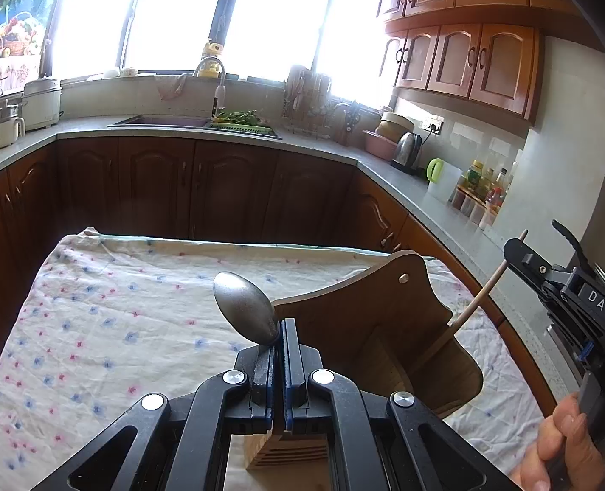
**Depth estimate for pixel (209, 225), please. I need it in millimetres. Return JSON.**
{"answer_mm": 1174}

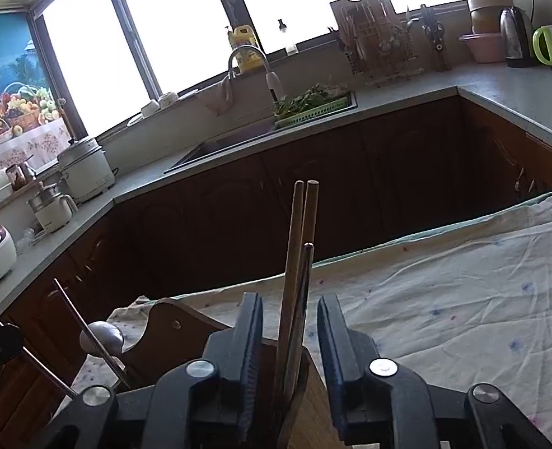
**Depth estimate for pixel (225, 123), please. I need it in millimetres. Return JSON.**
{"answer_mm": 1696}

